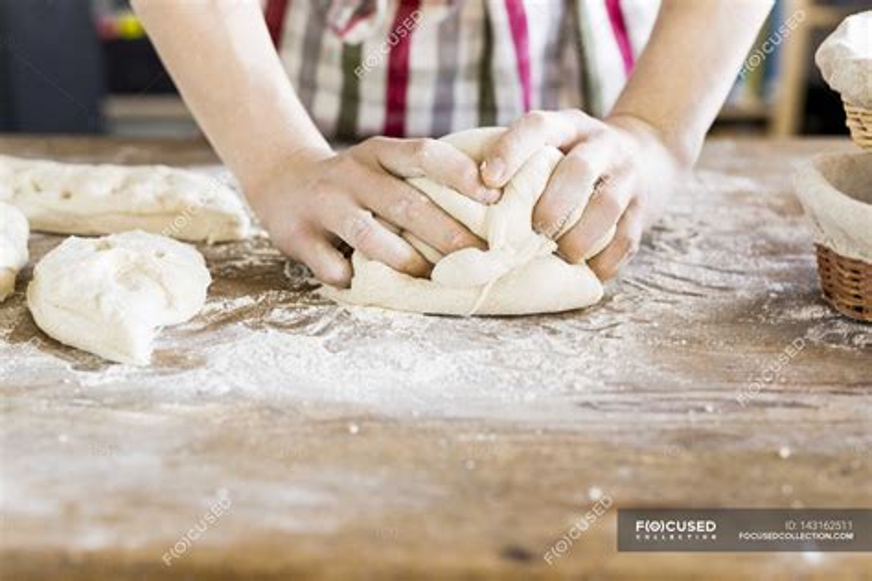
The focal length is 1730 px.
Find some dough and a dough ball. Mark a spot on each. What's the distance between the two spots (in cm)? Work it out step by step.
Dough: at (495, 267), depth ≈ 123.8 cm
Dough ball: at (116, 293), depth ≈ 122.0 cm
Offset across the image ≈ 26.9 cm
Depth offset = 123.8 - 122.0 = 1.8 cm
Straight-line distance = √(offset across the image² + depth offset²) = √(26.9² + 1.8²) = 27.0 cm
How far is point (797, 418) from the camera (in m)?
1.11
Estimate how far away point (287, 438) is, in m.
1.08
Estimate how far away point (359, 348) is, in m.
1.20
